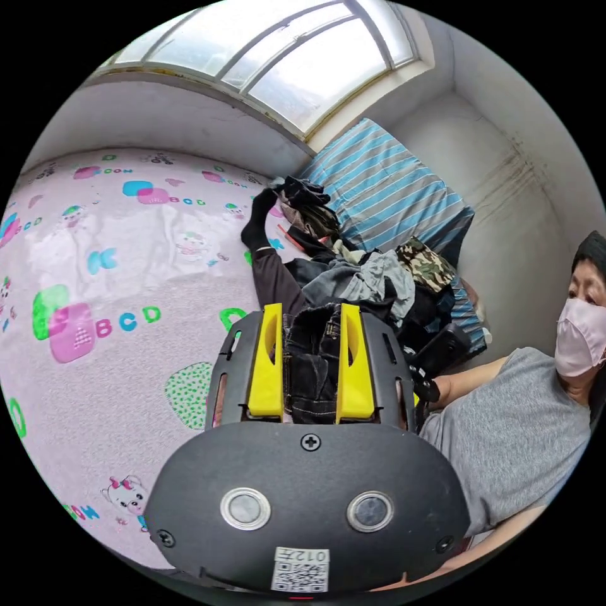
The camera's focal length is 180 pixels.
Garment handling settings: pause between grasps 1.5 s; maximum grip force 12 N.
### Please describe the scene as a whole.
A fisheye view shows a black gripper with yellow jaws in front of a pile of dark, grey and camouflage-patterned fabric items. A pink surface decorated with letters and cartoon figures spreads across the left, and a blue striped item lies beneath a window. A person wearing a grey short-sleeved top, a dark head covering and a pale pink face mask is at the right.

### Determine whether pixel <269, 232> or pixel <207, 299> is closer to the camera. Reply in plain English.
pixel <207, 299>

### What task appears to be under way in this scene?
Sorting or folding clothes

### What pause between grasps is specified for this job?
The specified pause between grasps is 1.5 s.

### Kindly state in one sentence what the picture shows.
The picture shows a black and yellow gripper near a heap of clothing on a pink patterned surface, with a masked person at the right.

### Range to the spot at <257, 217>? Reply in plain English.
Maybe 16.2 inches.

